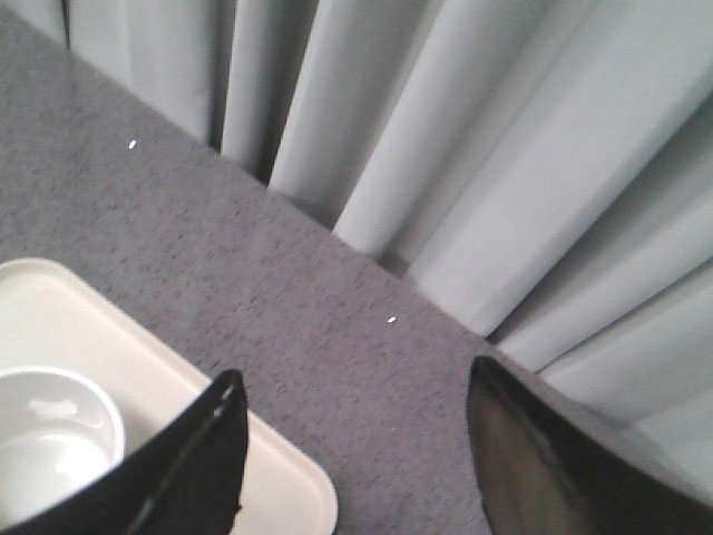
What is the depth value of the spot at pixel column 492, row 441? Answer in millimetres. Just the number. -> 98
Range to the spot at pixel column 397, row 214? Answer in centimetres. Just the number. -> 51.2
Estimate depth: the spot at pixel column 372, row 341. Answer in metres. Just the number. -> 0.481
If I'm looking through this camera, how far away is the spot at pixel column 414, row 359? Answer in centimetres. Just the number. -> 48.3
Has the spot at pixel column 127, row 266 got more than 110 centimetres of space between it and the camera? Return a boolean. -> False
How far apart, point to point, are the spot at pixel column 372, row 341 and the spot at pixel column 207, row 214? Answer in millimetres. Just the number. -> 192
